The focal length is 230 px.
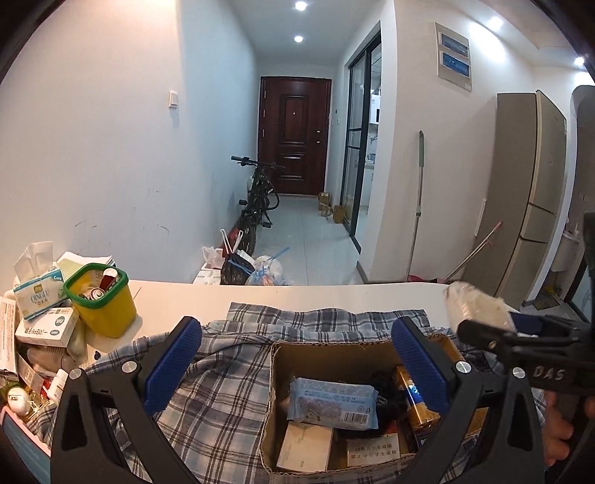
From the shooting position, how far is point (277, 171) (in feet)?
12.624

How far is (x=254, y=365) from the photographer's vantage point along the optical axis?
0.286m

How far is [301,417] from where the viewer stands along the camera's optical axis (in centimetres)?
16.0

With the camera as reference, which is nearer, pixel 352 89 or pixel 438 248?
pixel 438 248

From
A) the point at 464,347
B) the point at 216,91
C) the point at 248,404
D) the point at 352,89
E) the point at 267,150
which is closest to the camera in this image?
the point at 248,404

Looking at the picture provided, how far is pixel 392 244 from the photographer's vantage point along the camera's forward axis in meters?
1.522

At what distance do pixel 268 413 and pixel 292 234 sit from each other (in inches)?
95.62

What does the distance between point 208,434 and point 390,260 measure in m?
1.606

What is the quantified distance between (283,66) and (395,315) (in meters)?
4.130

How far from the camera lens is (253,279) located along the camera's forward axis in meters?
1.379

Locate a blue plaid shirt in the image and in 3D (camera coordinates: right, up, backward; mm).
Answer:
[215,387], at (-106, -177, -246)

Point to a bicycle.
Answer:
(256, 201)

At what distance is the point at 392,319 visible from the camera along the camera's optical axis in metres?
0.383

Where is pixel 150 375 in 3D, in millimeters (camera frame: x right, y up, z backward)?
(-53, -45, -61)

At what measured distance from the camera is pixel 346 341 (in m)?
0.334

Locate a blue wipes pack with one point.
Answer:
[330, 402]

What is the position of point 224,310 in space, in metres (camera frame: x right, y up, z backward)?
(-0.130, -0.106, -0.387)

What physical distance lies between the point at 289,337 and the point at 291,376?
11.1 centimetres

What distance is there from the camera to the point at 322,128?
3.498 m

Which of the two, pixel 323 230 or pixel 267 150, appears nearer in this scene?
pixel 323 230
